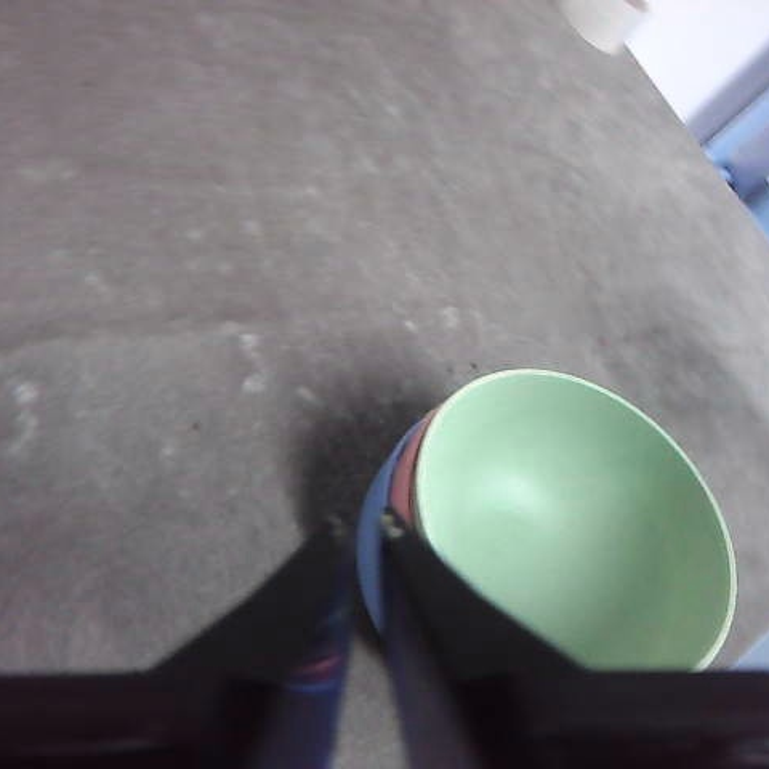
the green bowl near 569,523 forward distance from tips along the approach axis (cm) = 23
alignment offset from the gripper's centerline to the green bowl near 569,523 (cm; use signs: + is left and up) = (-11, -14)
